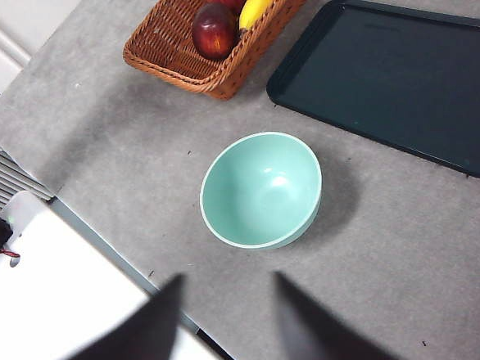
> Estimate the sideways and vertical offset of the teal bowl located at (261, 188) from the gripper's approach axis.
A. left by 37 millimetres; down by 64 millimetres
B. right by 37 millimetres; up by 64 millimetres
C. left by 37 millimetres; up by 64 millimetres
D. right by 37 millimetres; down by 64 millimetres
D
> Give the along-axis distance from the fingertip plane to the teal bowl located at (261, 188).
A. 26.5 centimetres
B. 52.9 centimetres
A
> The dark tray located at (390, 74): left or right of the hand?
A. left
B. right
B
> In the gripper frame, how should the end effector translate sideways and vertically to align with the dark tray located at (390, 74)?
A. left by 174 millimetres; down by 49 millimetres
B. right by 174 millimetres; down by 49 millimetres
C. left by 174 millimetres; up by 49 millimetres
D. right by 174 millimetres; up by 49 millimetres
D
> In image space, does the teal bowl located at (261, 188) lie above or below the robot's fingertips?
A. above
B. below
A
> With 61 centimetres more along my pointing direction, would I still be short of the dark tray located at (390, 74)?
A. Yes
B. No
B
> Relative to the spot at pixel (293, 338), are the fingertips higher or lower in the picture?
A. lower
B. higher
B
